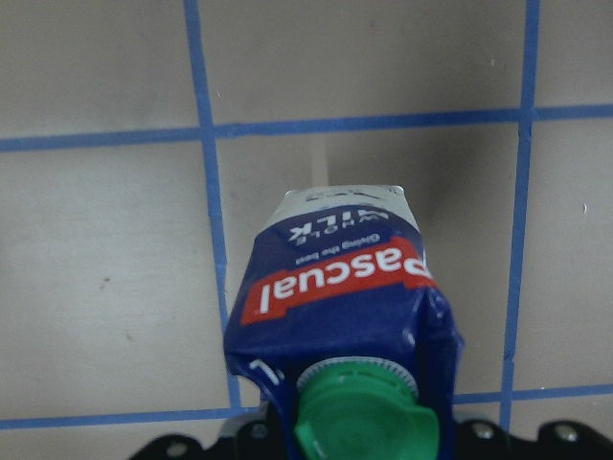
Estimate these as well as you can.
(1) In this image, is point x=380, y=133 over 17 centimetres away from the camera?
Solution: yes
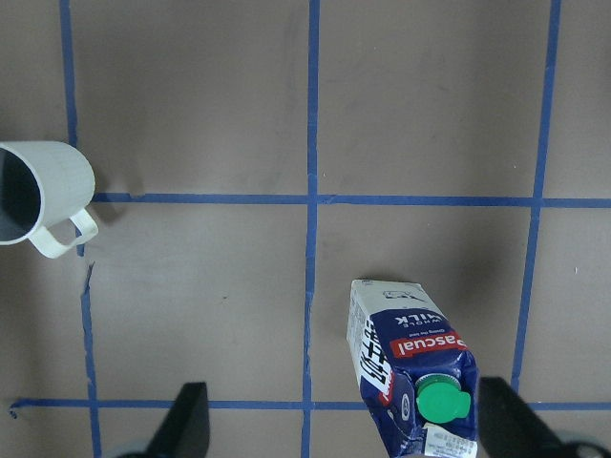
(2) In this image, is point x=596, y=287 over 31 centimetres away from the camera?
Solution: yes
